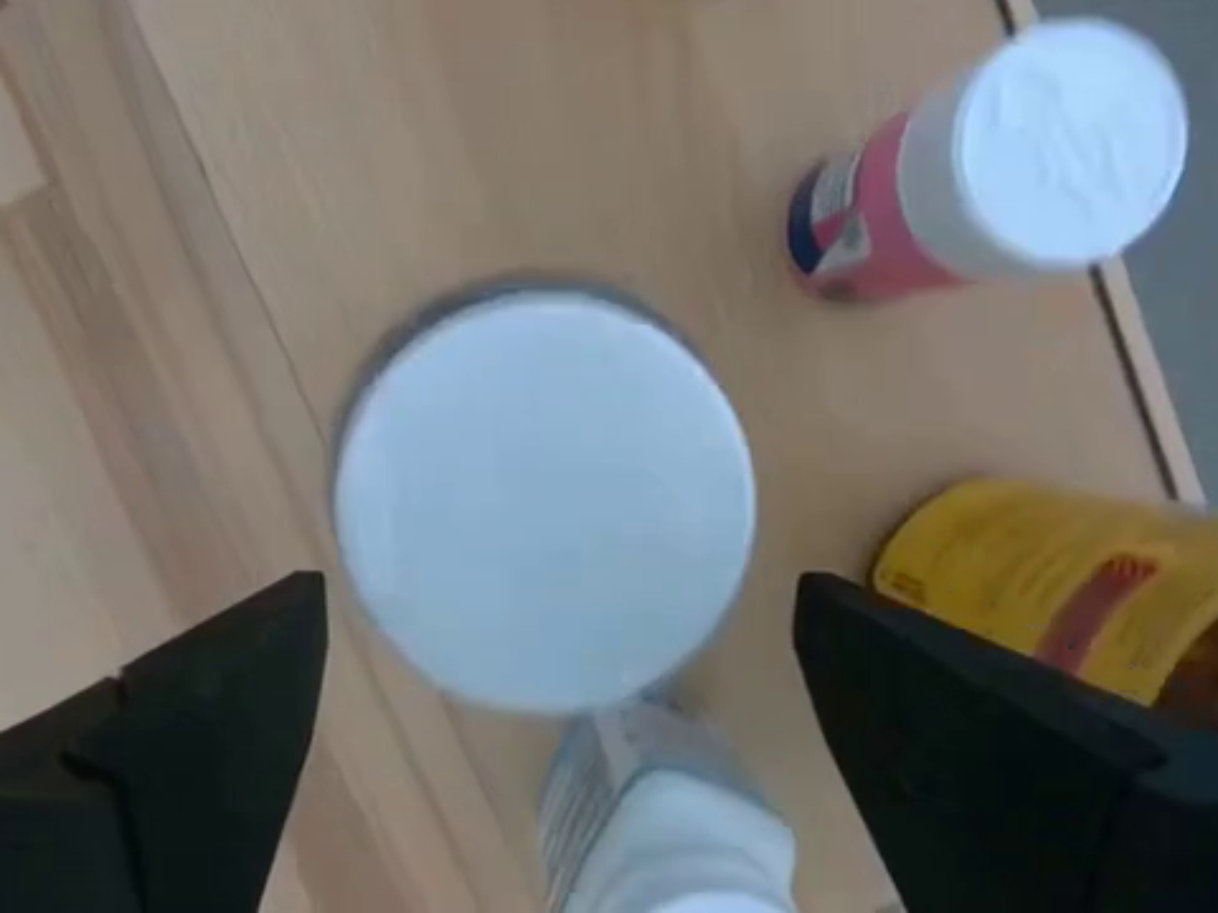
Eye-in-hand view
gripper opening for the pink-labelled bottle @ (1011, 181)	36 millimetres
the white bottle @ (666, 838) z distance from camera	150 millimetres
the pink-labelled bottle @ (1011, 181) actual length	76 millimetres
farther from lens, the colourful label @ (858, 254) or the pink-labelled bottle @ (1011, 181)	The colourful label
